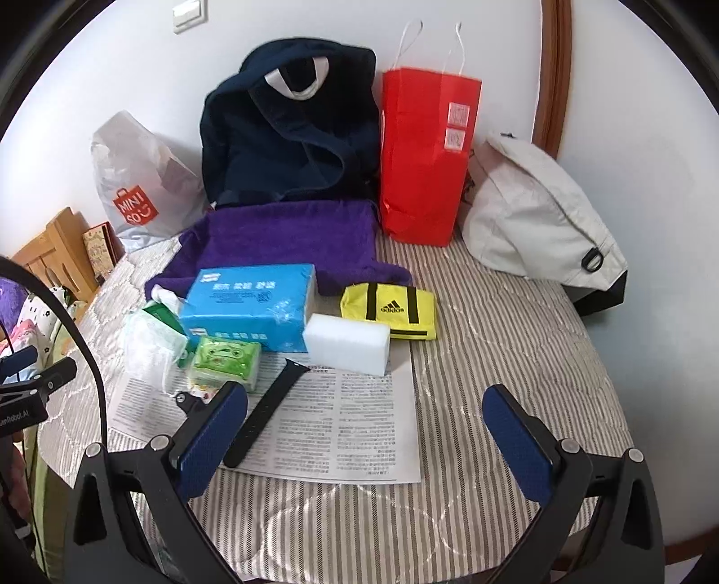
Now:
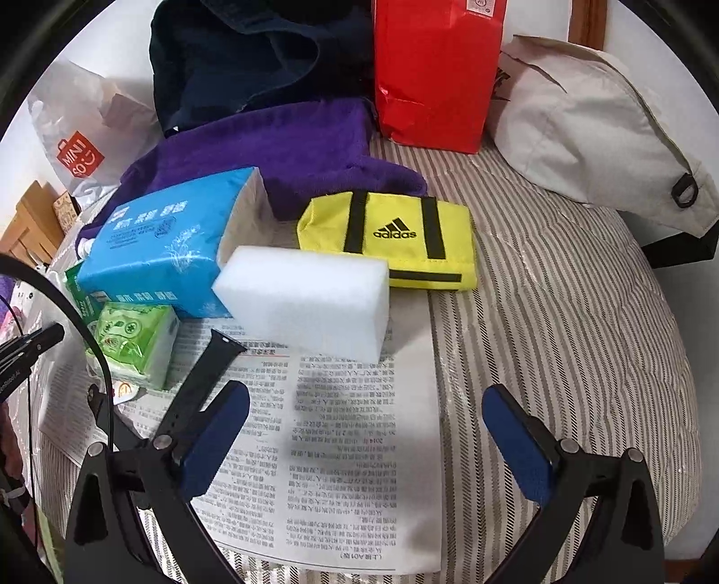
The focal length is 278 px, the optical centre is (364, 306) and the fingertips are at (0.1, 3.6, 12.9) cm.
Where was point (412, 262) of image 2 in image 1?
[401, 325]
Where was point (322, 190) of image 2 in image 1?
[351, 281]
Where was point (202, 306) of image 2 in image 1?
[282, 344]
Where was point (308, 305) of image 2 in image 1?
[352, 347]
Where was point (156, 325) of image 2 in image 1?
[253, 353]
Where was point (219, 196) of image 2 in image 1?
[298, 283]
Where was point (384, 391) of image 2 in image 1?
[387, 389]
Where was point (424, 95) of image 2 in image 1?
[413, 210]
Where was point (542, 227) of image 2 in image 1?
[485, 299]
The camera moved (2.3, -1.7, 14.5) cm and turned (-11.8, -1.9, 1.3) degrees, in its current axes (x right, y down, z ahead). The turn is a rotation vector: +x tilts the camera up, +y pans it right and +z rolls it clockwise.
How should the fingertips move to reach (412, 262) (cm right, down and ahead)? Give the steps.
In image 1: (401, 325)
Lens distortion: small
Corrected for the turn = (401, 325) rotated by (11.8, 1.9, -1.3) degrees = (411, 266)
Parallax in y = 266 - 262 = 4 px, too small to triangulate
Depth ~ 15.3 cm
Right of the camera = (x - centre x) * depth / focal length = (412 - 364) * 15.3 / 278 = 2.6 cm
Down from the camera = (y - centre y) * depth / focal length = (262 - 306) * 15.3 / 278 = -2.4 cm
From the fingertips = (right, down, depth) - fingertips = (2.6, -2.4, 15.3) - (0.1, 3.6, 12.9) = (2.5, -6.0, 2.4) cm
Between the fingers? no
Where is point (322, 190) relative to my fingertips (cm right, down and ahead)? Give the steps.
In image 1: (351, 281)
Lens distortion: small
Corrected for the turn = (351, 281) rotated by (11.8, 1.9, -1.3) degrees = (359, 222)
Parallax in x = 359 - 322 = 37 px
Pixels from centre = 359 - 364 = -5 px
Depth = (focal length * move right - pixels from centre * move ahead) / parallax = (278 * 2.3 - (-5) * 14.5) / 37 = (639.4 - (-72.5)) / 37 = 711.9 / 37 = 19.2 cm
Right of the camera ~ -3.1 cm
Down from the camera ~ -8.6 cm
From the fingertips = (right, down, depth) - fingertips = (-3.1, -8.6, 19.2) - (0.1, 3.6, 12.9) = (-3.2, -12.2, 6.3) cm
Between the fingers? no
